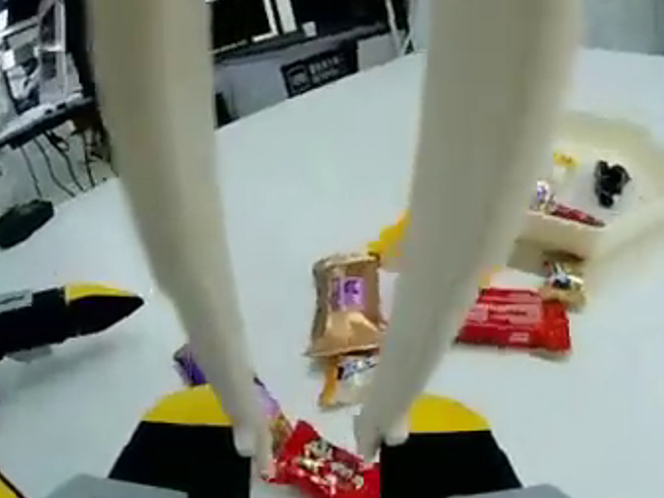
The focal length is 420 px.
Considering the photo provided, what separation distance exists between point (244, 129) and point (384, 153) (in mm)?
294

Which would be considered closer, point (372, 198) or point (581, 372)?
point (581, 372)

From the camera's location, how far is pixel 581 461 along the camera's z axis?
0.125 meters

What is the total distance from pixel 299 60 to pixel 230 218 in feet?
6.421

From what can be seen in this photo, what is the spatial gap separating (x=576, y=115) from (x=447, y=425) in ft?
1.175

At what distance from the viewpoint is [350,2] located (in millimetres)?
2439

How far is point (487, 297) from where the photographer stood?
194mm

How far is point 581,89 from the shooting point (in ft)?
1.632

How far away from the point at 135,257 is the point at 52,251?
0.135 meters

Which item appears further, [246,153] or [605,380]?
[246,153]

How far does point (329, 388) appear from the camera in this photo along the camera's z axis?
0.182 meters

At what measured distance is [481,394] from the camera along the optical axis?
168 mm

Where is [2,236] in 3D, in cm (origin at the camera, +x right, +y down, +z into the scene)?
(-40.6, -0.2, 40.1)

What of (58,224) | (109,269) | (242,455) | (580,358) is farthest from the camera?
(58,224)

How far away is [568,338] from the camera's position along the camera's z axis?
170mm

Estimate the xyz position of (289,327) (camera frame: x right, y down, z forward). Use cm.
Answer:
(-2.3, 4.4, 22.9)

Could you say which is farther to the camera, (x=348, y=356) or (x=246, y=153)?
(x=246, y=153)

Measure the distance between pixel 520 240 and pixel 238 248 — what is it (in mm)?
201

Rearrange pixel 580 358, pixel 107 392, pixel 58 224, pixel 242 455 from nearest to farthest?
1. pixel 242 455
2. pixel 580 358
3. pixel 107 392
4. pixel 58 224

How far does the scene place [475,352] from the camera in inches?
7.38

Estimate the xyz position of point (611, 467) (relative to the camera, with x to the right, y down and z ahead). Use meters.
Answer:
(0.108, 0.088, 0.118)

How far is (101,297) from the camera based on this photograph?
0.220m

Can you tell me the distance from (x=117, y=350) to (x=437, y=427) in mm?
215
